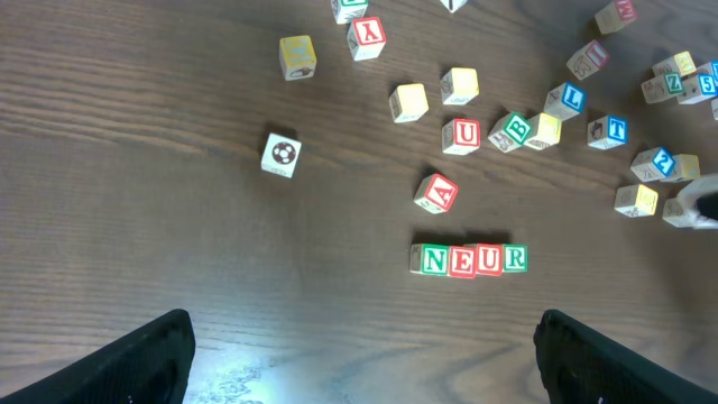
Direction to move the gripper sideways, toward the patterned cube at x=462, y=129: right.
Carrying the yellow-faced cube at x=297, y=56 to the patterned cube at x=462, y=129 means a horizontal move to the right in the frame.
